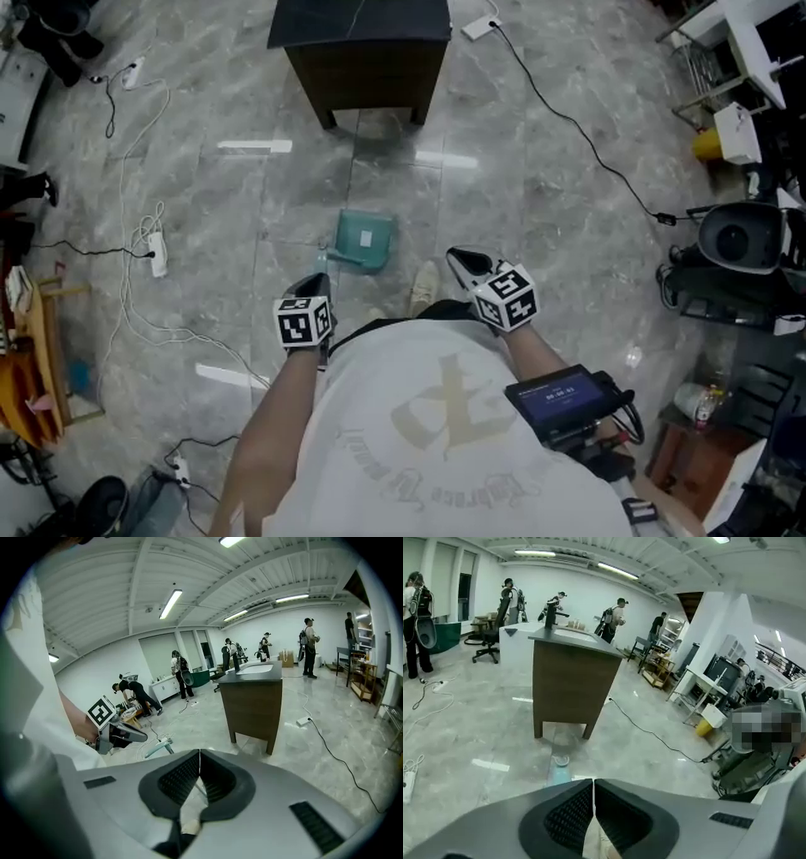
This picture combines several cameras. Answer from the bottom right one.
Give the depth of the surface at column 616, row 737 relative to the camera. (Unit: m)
1.208
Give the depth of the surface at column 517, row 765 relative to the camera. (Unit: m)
0.665
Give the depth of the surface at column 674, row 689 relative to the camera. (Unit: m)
2.450
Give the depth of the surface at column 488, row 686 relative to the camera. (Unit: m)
1.174
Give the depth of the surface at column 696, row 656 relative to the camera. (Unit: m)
2.276
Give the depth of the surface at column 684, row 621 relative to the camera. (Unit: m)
4.665
